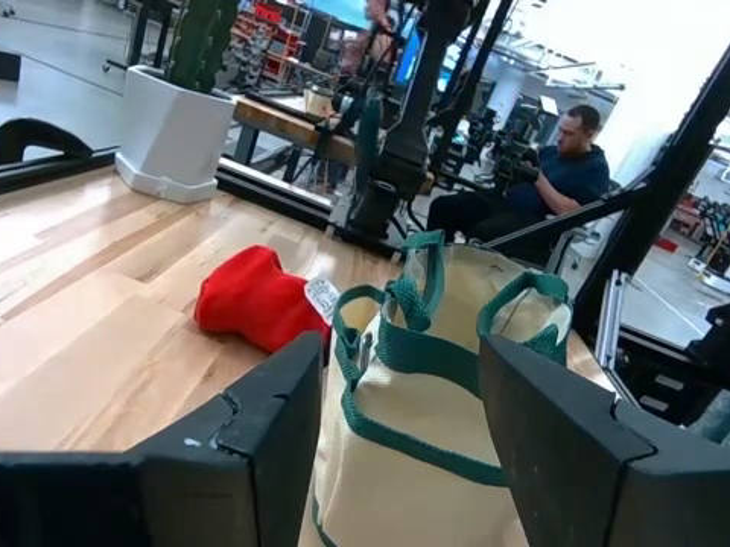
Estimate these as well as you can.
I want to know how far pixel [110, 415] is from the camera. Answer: about 29.5 centimetres
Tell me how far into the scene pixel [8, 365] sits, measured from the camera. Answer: about 29.9 centimetres
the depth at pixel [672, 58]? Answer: about 357.6 centimetres
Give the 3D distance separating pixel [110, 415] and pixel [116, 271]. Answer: about 18.4 centimetres
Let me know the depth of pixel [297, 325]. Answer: about 38.6 centimetres
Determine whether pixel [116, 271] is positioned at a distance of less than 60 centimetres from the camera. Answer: yes
